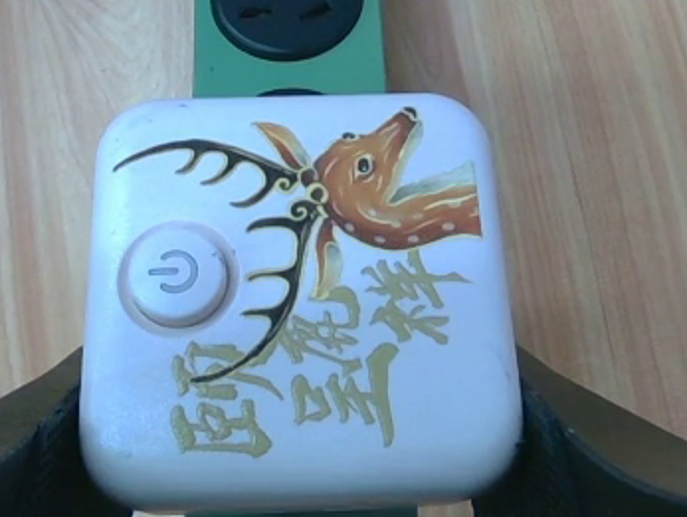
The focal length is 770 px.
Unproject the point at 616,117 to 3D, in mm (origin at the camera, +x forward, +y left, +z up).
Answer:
(225, -79, 41)

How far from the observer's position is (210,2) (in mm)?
181

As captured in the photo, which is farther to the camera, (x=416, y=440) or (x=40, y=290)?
(x=40, y=290)

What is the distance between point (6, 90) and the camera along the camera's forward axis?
0.816 feet

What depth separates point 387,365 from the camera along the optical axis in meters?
0.094

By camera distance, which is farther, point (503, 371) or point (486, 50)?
point (486, 50)

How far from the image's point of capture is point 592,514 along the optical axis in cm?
8.2

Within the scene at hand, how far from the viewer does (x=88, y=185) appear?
0.796 feet

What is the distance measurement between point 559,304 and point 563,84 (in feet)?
0.212

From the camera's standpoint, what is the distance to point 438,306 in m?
0.097

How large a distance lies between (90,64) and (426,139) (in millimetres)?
176

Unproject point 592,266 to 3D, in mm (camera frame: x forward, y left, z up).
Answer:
(222, -71, -2)

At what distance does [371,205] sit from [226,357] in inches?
1.07

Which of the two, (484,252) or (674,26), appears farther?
(674,26)

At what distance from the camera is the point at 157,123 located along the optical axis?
104mm

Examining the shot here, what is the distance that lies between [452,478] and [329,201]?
38 millimetres

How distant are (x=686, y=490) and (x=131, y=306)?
0.064 meters

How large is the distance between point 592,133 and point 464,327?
0.148 metres

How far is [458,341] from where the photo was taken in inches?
3.76

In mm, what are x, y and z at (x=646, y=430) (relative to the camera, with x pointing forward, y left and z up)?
(93, -36, -21)

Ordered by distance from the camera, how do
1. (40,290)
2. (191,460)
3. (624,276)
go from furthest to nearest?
(40,290)
(624,276)
(191,460)

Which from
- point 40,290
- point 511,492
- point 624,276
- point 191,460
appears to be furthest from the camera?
point 40,290

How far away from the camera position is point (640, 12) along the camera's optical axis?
226 mm
